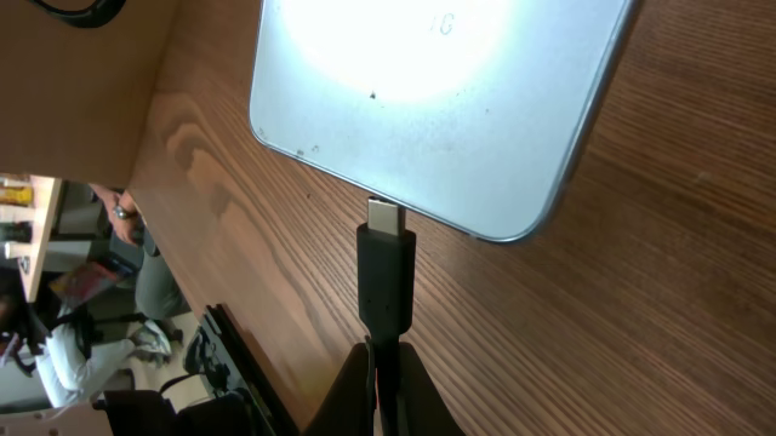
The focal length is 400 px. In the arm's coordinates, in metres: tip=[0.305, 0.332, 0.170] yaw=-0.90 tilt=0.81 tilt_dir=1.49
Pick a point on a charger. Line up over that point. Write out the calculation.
Charger: at (387, 285)
Going straight down, the gripper lands at: (567, 297)
Offset right in the image ~ 0.007 m (measured parallel to the ground, though from here the point appears left of the landing spot)
Offset up in the image ~ 0.019 m
Image right, in the arm's axes = (cos(yaw), sin(yaw)) = (cos(-0.90), sin(-0.90)) = (0.622, -0.783)
Image up, in the arm's axes = (-sin(yaw), cos(yaw)) = (0.783, 0.622)
Move = offset right * image right + offset up * image up = 0.007 * (0.622, -0.783) + 0.019 * (0.783, 0.622) = (0.019, 0.006) m
Target = tip + move = (0.305, 0.332) + (0.019, 0.006) = (0.324, 0.338) m
Length of the move = sqrt(0.019**2 + 0.006**2) = 0.01992 m
Lined up before the move (within 0.02 m)? 0.01992 < 0.02, so yes
